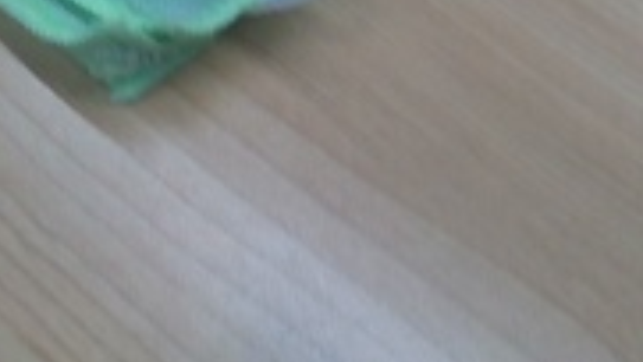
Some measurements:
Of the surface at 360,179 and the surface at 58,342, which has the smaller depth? The surface at 58,342.
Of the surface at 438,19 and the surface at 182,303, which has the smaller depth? The surface at 182,303.
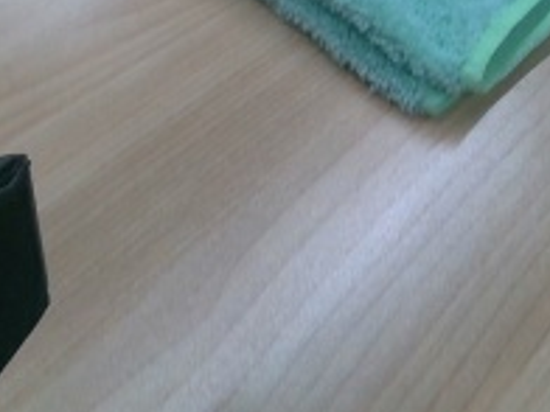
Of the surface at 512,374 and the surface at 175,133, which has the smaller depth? The surface at 512,374.
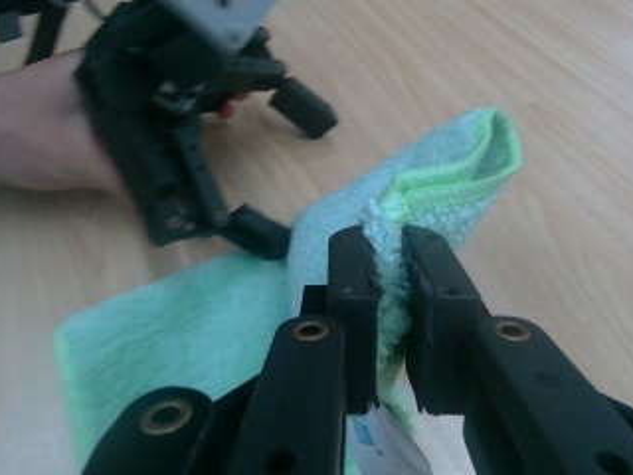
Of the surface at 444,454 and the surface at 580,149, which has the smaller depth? The surface at 444,454.
